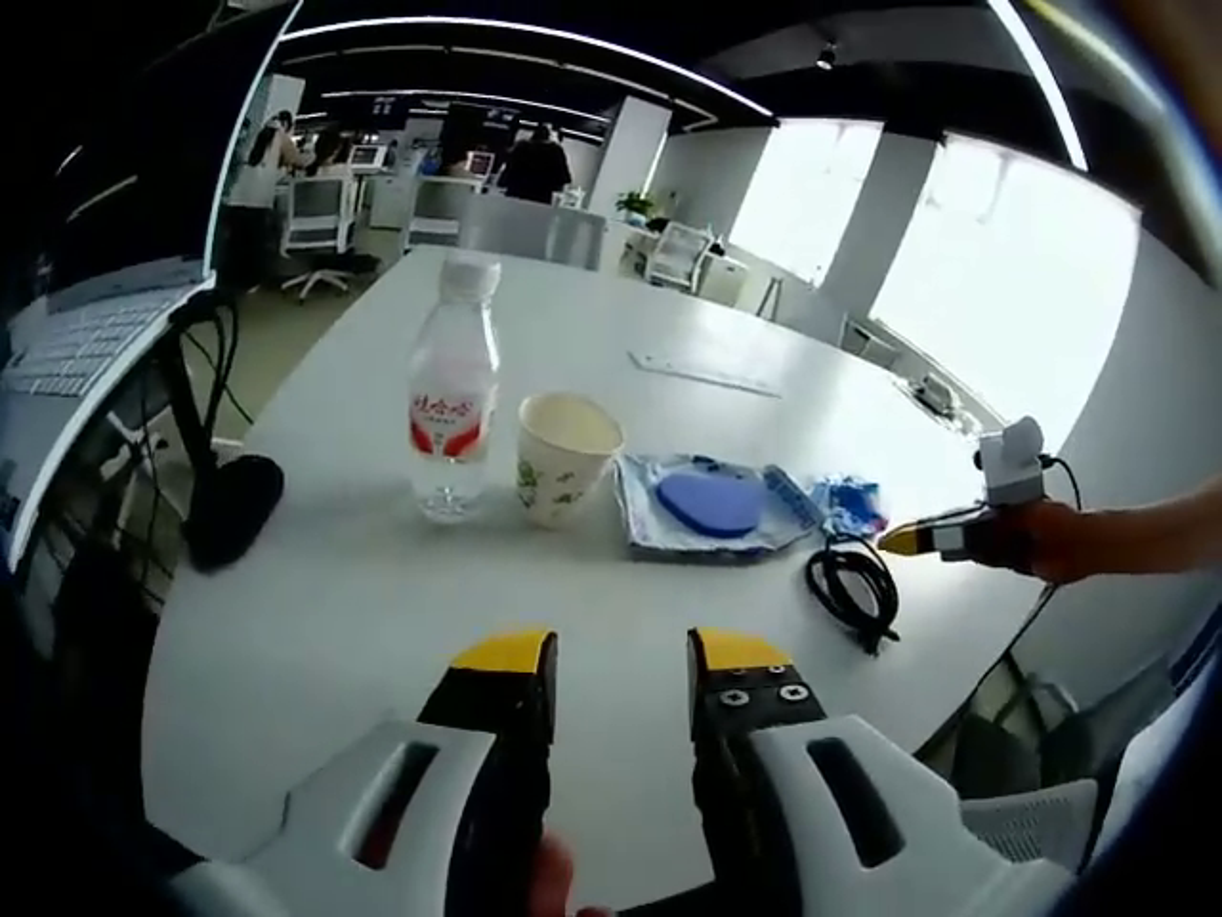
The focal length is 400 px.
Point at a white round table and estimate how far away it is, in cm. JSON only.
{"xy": [344, 629], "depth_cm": 17.5}
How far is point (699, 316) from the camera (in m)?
0.960
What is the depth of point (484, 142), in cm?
238.7
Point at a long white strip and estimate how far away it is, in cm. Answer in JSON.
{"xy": [709, 373], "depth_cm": 65.0}
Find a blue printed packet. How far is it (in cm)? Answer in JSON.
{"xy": [831, 501], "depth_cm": 41.8}
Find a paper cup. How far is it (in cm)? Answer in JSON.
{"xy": [566, 455], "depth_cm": 24.5}
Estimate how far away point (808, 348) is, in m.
1.159
